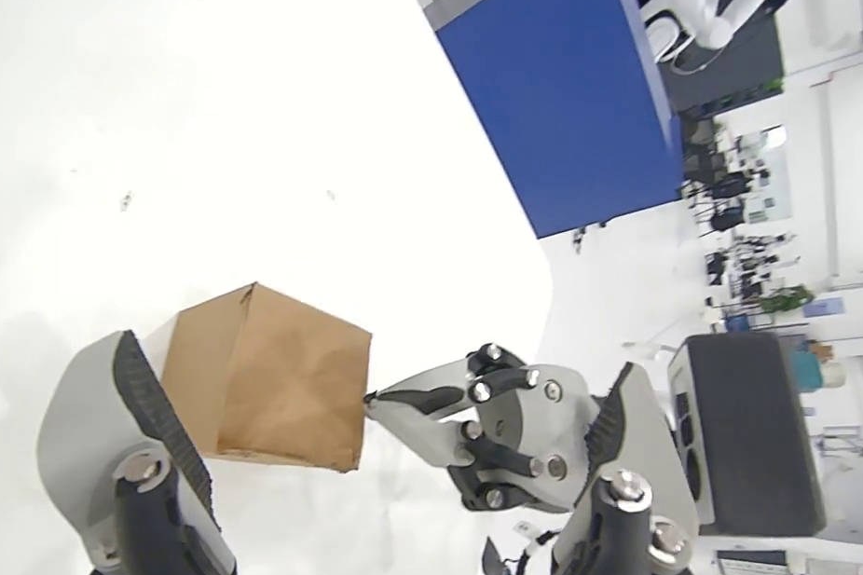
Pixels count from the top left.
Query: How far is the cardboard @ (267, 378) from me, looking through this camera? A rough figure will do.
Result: 21 centimetres
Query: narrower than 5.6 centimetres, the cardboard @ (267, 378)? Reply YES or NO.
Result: NO
